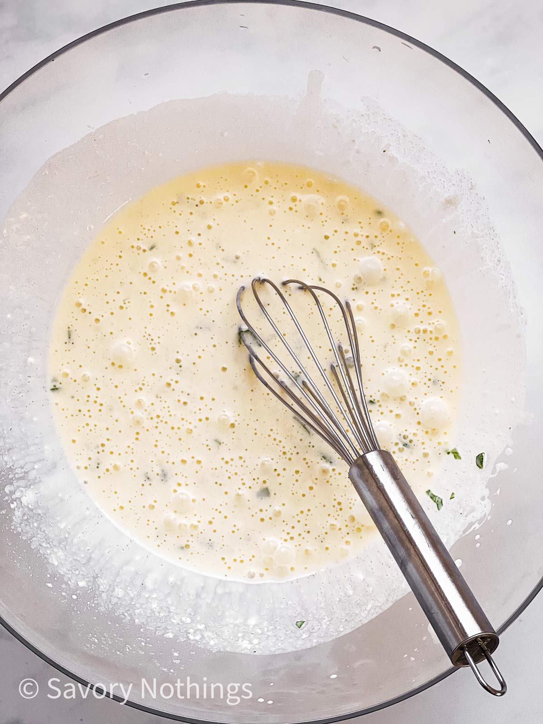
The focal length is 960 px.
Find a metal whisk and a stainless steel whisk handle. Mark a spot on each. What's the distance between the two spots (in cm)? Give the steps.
Metal whisk: at (373, 475), depth ~ 39.4 cm
Stainless steel whisk handle: at (427, 564), depth ~ 37.0 cm
Offset across the image ~ 3.7 cm
Depth offset = 39.4 - 37.0 = 2.4 cm
Total distance = sqrt(offset across the image**2 + depth offset**2) = sqrt(3.7**2 + 2.4**2) = 4.4 cm
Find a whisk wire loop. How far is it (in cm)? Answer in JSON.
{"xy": [307, 389], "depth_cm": 44.9}
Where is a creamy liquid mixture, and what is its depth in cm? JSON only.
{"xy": [203, 386], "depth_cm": 48.0}
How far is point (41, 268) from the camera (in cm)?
48.7
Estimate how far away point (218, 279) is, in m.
0.487
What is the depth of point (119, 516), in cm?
48.3
